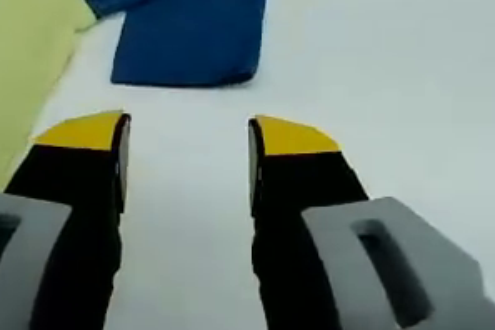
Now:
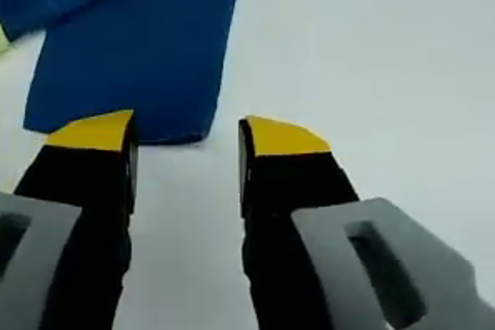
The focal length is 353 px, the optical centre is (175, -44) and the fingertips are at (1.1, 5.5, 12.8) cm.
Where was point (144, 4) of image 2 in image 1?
out of view
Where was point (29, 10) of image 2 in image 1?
out of view
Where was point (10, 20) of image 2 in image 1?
[97, 4]
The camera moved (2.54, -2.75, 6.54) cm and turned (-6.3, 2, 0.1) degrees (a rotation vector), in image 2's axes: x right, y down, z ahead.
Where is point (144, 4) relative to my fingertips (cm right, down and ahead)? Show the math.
In image 1: out of view, so can't triangulate
Estimated depth ≈ 18.2 cm
Right of the camera = (x - centre x) * depth / focal length = (144 - 175) * 18.2 / 353 = -1.6 cm
Down from the camera = (y - centre y) * depth / focal length = (4 - (-44)) * 18.2 / 353 = 2.5 cm
From the fingertips = (right, down, depth) - fingertips = (-1.6, 2.5, 18.2) - (1.1, 5.5, 12.8) = (-2.7, -3.0, 5.4) cm
If I closed now, would that point be between the fingertips? no
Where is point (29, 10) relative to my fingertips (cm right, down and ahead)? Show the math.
In image 1: out of view, so can't triangulate
Estimated depth ≈ 17.7 cm
Right of the camera ≈ -7.9 cm
Down from the camera ≈ 2.9 cm
From the fingertips = (right, down, depth) - fingertips = (-7.9, 2.9, 17.7) - (1.1, 5.5, 12.8) = (-9.0, -2.6, 4.9) cm
If I closed now, would that point be between the fingertips? no
